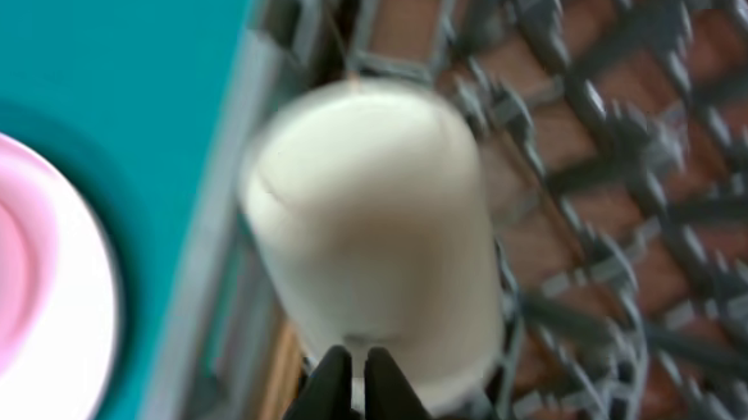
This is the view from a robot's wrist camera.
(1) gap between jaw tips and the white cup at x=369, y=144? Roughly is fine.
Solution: About 5 centimeters.
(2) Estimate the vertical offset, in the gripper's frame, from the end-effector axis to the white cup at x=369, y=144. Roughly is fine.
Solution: 5 centimeters up.
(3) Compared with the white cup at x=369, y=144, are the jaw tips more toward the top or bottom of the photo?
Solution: Bottom.
